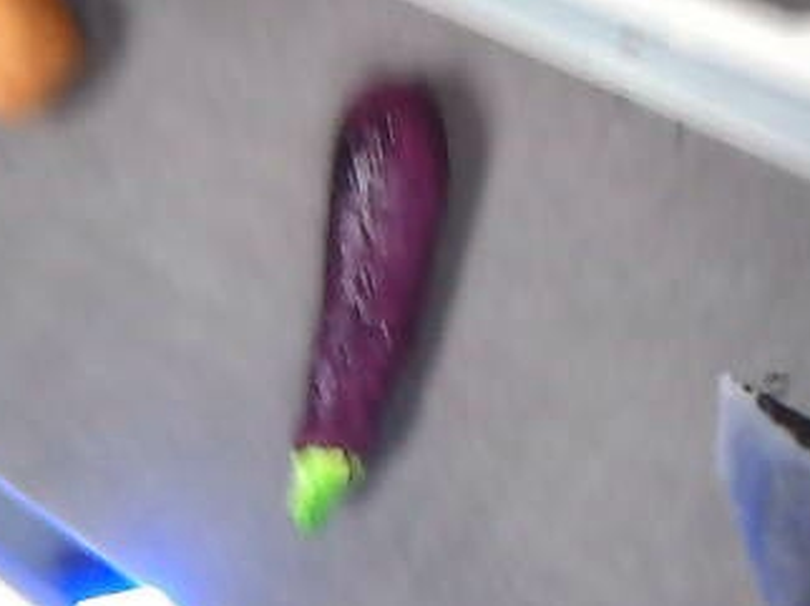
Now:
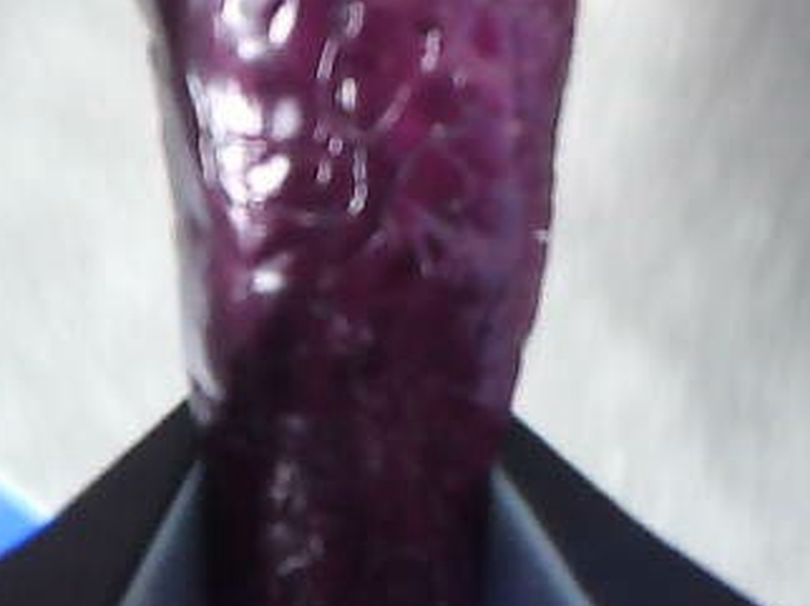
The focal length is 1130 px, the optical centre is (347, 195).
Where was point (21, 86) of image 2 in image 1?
[38, 279]
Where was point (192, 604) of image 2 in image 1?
on the gripper
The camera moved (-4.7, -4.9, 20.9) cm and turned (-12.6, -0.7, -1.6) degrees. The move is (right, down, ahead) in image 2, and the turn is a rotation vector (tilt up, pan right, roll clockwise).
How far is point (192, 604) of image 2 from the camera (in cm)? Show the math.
In image 1: it moves with the camera, so can't triangulate
Estimated depth ≈ 8.3 cm
